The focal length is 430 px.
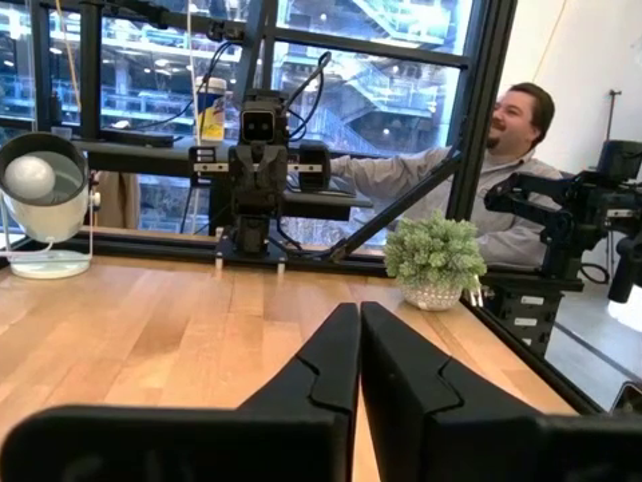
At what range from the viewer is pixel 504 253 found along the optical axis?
0.963 meters

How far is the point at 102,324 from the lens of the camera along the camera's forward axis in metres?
0.500

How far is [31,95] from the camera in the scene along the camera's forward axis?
295.5cm

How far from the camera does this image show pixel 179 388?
40.4 cm

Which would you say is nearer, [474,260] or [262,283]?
[474,260]

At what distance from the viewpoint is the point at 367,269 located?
0.793 metres

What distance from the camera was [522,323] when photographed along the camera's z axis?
2.770ft

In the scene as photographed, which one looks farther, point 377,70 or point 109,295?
point 377,70

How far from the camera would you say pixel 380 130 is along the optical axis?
113.35 inches

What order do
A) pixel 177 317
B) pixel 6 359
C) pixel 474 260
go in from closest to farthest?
pixel 6 359
pixel 177 317
pixel 474 260

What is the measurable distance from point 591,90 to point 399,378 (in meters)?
3.541

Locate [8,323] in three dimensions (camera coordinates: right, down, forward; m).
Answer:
(-0.352, 0.093, 0.471)

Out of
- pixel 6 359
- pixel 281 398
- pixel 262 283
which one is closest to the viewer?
pixel 281 398

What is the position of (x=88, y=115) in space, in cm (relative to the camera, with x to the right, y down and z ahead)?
(-58.7, -31.6, 107.1)

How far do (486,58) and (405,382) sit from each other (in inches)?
29.79

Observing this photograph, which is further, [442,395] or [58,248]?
[58,248]

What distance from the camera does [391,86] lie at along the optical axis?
281.2cm

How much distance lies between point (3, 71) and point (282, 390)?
12.277 feet

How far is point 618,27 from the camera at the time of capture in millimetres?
2857

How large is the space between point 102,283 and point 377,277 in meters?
0.458

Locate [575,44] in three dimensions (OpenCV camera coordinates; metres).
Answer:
(1.644, -1.266, 2.843)

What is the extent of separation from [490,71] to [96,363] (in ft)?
2.297

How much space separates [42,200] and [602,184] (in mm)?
849
